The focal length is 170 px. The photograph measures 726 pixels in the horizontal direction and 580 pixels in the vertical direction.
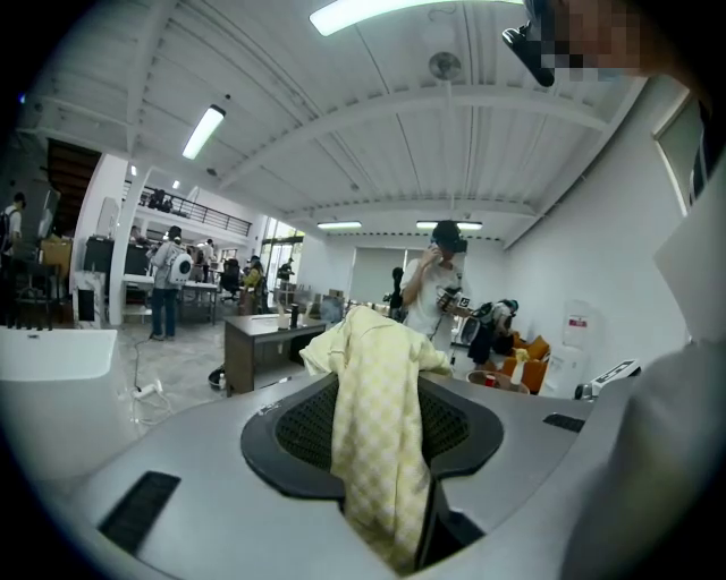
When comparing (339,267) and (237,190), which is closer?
(237,190)

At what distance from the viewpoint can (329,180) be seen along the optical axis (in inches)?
97.47

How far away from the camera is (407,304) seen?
1012 mm

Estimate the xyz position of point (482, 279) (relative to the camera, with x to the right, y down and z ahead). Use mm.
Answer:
(2807, -259, 3735)

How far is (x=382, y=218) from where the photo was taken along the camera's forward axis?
11.887 ft

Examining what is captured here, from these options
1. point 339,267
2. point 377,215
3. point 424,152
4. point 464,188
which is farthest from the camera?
point 339,267

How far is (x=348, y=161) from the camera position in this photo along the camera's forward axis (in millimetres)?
1994

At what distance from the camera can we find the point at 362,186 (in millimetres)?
2552

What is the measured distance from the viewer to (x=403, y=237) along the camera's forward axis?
438.5cm

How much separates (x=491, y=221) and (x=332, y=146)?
10.240ft

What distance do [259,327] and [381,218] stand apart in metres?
3.343

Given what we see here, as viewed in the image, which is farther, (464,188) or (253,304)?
(253,304)

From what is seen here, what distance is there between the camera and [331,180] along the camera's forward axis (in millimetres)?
2468

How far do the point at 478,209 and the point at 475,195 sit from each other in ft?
0.706

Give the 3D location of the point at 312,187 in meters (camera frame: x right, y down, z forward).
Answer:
(-0.973, -1.816, 2.697)

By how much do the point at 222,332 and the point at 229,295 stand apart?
150.3cm

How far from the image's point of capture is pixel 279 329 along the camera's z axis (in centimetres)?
113.0
